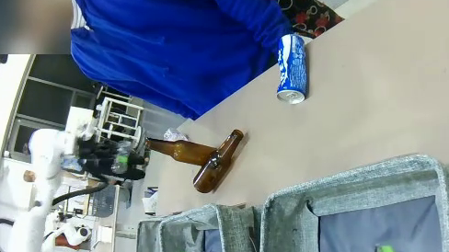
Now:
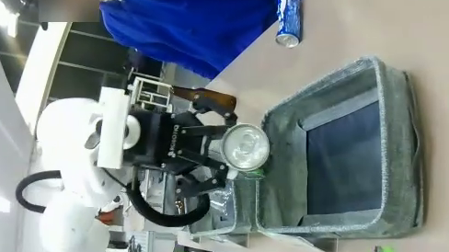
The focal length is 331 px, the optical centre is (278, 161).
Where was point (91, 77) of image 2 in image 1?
[60, 95]
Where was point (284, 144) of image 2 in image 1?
[290, 230]
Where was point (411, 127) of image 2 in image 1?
out of view
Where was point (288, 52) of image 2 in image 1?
[290, 110]
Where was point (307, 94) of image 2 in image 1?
[331, 185]
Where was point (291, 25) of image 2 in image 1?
[296, 78]
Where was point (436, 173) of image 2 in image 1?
out of view
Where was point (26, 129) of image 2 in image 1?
out of view
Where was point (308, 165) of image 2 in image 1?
out of view
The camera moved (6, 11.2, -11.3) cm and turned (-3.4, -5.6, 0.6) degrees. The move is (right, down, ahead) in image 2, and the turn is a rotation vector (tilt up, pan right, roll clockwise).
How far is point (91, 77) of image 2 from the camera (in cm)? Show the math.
Same point in image 1: (60, 95)
Lens distortion: too large to triangulate
Depth by eye ≈ 557.4 cm
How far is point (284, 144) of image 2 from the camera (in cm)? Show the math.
Same point in image 1: (290, 230)
Lens distortion: small
Corrected for the turn = (290, 230) rotated by (3.4, 5.6, -0.6) degrees = (323, 210)
Shift in y = 210 - 144 = 66 px
Pixels from centre = 210 - 161 = 49 px
Depth = (focal length * move down - pixels from centre * move ahead) / shift = (331 * 11.2 - 49 * (-11.3)) / 66 = (3707.2 - (-553.7)) / 66 = 4260.9 / 66 = 64.6 cm
